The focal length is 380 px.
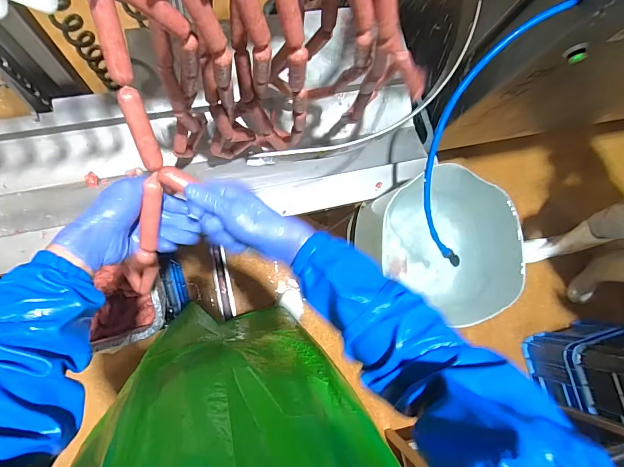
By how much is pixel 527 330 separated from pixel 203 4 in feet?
5.74

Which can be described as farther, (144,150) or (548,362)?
(548,362)

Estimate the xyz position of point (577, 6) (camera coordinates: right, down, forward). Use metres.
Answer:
(0.433, -0.369, 0.661)

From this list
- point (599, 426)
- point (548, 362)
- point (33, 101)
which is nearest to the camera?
point (33, 101)

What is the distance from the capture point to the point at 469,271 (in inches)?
32.68

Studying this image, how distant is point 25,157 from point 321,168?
628mm

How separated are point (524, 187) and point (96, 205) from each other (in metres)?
1.64

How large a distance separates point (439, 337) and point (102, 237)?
0.36 meters

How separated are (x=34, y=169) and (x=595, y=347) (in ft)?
5.46

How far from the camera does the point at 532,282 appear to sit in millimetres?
1670

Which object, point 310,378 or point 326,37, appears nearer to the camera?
point 310,378

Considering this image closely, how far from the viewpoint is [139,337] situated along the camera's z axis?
0.86m

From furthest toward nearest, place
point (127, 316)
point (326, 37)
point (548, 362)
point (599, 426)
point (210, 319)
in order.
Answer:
point (548, 362) > point (599, 426) > point (210, 319) > point (127, 316) > point (326, 37)

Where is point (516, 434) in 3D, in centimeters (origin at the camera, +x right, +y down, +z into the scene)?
(13.0, 12.9, 24.1)

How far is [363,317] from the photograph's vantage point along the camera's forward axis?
1.250 ft

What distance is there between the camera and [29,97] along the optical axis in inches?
28.19

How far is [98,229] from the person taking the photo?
1.262 ft

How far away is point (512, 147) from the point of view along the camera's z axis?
153.7 cm

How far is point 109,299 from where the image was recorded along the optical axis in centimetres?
92.0

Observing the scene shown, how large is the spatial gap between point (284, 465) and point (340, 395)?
0.518 ft

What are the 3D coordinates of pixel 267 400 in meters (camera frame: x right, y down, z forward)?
(-0.042, 0.157, 0.345)

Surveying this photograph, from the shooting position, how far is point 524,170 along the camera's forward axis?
5.248 ft

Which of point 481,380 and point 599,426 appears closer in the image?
point 481,380
